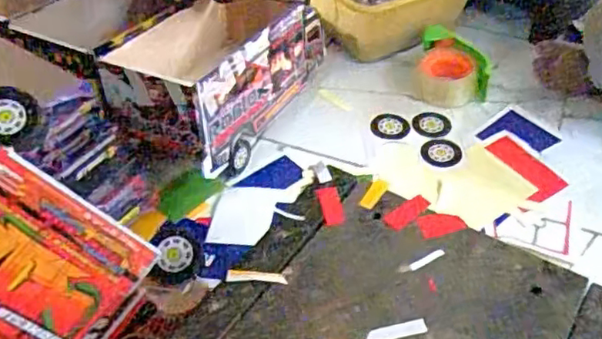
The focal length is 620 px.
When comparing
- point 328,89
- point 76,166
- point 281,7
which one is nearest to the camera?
point 76,166

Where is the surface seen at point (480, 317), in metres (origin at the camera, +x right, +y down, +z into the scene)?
(0.130, 0.107, 0.437)

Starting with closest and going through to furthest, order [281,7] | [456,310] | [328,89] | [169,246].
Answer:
[456,310] < [169,246] < [281,7] < [328,89]

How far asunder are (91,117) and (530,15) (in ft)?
2.20

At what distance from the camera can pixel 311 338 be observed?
1.442ft

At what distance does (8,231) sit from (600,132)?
731 mm

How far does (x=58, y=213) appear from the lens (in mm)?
543

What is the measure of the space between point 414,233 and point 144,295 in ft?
0.84

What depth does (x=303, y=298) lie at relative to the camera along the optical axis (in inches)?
18.25

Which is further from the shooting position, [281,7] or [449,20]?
[449,20]

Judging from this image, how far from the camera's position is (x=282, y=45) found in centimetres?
80.4

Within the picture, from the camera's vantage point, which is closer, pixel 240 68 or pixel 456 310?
pixel 456 310

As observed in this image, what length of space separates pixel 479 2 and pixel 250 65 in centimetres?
46.9

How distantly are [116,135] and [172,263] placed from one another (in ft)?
0.62

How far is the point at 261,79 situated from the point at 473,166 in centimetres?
30.1

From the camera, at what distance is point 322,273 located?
478 millimetres

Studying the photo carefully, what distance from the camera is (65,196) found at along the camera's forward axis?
544mm

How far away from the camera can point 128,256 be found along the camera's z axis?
0.56m

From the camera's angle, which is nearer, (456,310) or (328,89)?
(456,310)

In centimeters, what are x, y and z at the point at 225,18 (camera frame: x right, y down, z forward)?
(-9.3, -19.3, 80.5)

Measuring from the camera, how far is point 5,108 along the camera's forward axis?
1.817 ft

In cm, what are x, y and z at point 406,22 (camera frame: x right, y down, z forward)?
(16.8, -23.4, 96.3)

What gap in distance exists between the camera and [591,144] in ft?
2.70
